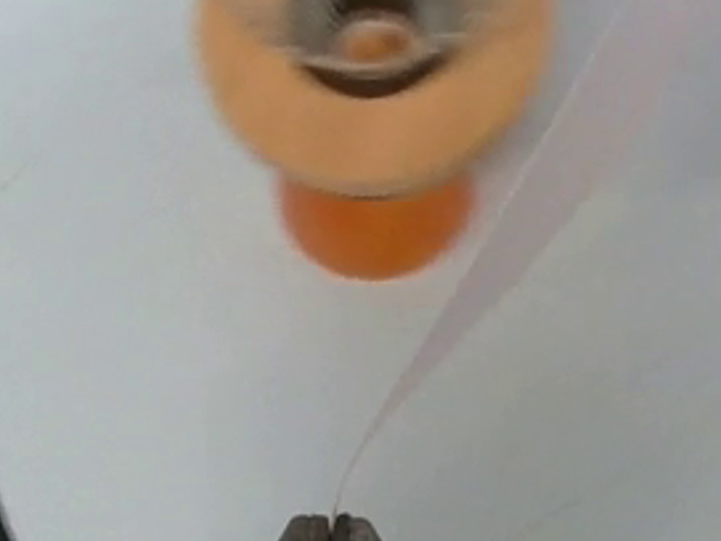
How far back from the lens is the point at (x=369, y=465) in centimetres? Format: JSON
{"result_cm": 45.4}

How much distance separates the camera from the point at (x=213, y=369) in centimetres? Format: JSON
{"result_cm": 47.3}

From the camera, how far is the point at (x=284, y=83) in centimetres? Format: JSON
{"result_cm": 35.7}

What is the depth value of the point at (x=152, y=9) in centimetres? Format: JSON
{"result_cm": 53.8}

I need to know which is nearer the camera, the point at (x=250, y=80) or the point at (x=9, y=38). Format: JSON
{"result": "point at (x=250, y=80)"}

How far away from the viewer does the point at (x=618, y=316) sit in centimetres? Format: JSON
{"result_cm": 47.2}

How far do you reckon the point at (x=9, y=38) is from the point at (x=152, y=9) in centimetres? Format: JSON
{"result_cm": 7.4}

